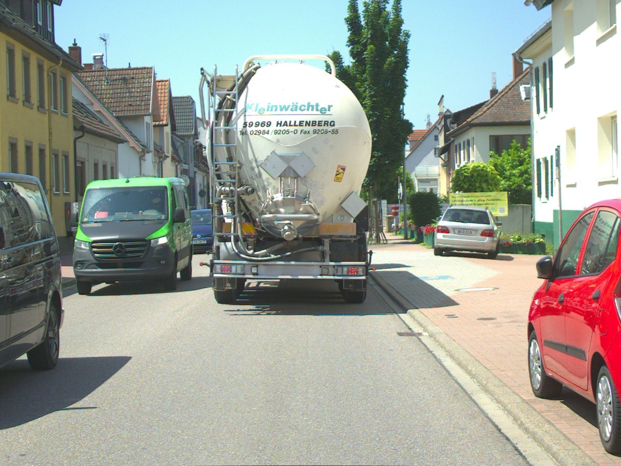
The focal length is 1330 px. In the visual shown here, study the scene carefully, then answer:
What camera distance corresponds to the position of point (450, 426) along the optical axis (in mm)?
9676

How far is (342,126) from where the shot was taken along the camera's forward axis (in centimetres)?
1924

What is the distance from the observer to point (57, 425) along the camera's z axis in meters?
9.61

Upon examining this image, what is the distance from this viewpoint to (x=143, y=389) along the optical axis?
1160cm

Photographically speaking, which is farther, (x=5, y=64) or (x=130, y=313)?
(x=5, y=64)

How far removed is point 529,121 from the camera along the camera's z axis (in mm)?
75713

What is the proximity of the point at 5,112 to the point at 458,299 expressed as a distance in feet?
63.9

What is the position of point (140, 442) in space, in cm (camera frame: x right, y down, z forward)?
(-115, 141, 898)

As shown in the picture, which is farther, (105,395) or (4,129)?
(4,129)

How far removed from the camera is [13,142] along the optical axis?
3763 centimetres

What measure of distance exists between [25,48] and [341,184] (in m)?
22.3

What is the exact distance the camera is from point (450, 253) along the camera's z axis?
38.4m

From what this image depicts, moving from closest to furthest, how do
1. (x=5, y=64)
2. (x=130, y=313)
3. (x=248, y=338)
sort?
(x=248, y=338) → (x=130, y=313) → (x=5, y=64)

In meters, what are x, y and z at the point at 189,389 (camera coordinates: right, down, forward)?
(-1.06, 1.35, 11.57)

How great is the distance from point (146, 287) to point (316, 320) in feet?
31.2

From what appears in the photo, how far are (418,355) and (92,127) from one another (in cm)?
3632

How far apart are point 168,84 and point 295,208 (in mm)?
54834

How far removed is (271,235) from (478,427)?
34.4 ft

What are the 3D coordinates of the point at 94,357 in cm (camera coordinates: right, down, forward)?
(-234, 134, 1438)

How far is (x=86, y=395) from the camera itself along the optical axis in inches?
440

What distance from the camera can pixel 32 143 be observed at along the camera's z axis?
40.0 m

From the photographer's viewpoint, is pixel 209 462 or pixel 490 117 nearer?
pixel 209 462

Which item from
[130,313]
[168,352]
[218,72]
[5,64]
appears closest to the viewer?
[168,352]
